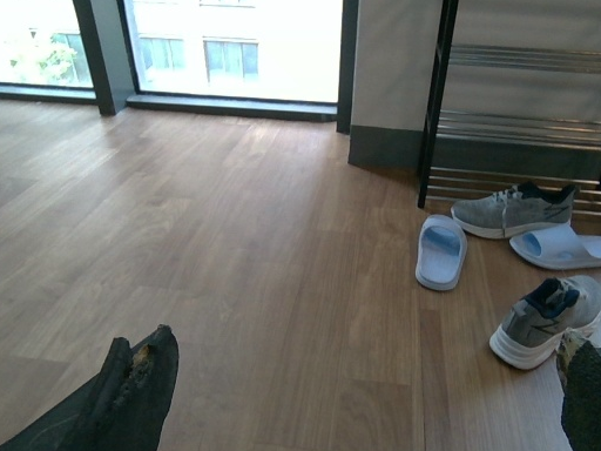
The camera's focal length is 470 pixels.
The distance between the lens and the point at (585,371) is 8.5 cm.
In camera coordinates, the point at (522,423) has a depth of 63.3 cm.
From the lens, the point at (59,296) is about 89.4 cm away.
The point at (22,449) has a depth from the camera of 6.5 cm.
